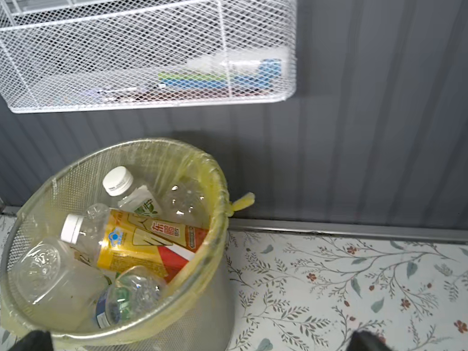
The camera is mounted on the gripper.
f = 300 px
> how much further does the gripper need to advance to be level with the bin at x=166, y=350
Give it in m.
0.171 meters
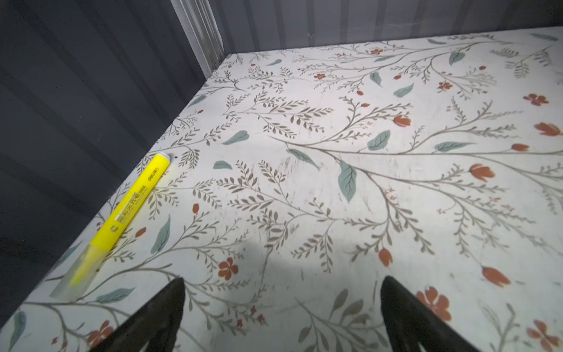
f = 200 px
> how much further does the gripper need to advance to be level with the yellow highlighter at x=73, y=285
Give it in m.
0.036 meters
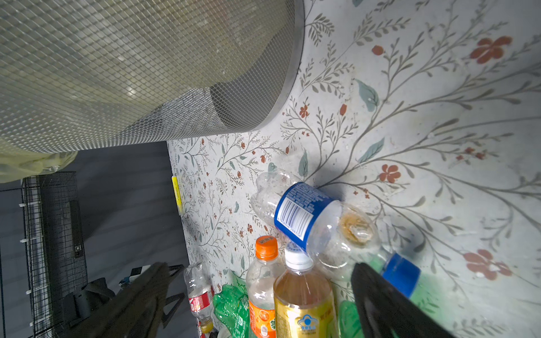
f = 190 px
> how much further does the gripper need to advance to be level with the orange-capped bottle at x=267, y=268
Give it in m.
0.105 meters
